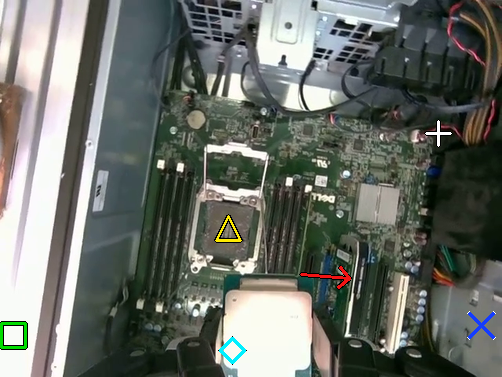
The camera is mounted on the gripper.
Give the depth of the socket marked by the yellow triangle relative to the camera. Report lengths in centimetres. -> 33.9 cm
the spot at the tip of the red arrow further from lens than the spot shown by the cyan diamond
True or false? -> True
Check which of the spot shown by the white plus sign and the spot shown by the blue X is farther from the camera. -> The spot shown by the white plus sign
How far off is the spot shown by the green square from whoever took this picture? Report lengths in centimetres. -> 35.5 cm
